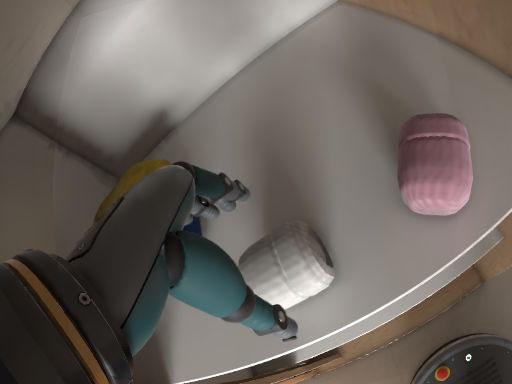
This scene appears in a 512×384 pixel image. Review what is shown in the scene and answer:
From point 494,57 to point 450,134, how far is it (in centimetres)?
17.8

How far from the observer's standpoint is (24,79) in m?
0.335

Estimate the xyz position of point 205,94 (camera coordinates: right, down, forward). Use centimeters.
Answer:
(-11.6, -22.5, 55.9)

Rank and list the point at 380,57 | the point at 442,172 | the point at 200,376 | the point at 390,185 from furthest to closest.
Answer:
the point at 380,57 > the point at 200,376 > the point at 390,185 > the point at 442,172

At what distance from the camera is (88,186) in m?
0.537

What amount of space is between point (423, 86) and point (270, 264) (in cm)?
27.7

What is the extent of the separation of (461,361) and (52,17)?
1.212 metres

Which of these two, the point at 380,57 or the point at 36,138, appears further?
the point at 36,138

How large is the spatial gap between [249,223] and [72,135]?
51.0 cm

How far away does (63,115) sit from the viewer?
467mm

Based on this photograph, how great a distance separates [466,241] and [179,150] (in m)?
0.514

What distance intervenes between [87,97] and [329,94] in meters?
0.501

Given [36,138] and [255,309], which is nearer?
[255,309]

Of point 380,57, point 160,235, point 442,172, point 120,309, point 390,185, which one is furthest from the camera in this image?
point 380,57

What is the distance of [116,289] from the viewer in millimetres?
65

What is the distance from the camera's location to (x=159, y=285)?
79 millimetres

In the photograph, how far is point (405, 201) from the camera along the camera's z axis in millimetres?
194

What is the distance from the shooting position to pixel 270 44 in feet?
1.673

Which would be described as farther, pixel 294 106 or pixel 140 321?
pixel 294 106

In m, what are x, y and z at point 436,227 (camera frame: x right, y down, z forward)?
(0.163, 0.032, 0.192)

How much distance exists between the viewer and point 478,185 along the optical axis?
7.02 inches

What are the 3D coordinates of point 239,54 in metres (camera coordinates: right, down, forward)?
(-0.036, -0.301, 0.510)

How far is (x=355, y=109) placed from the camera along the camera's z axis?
0.995ft
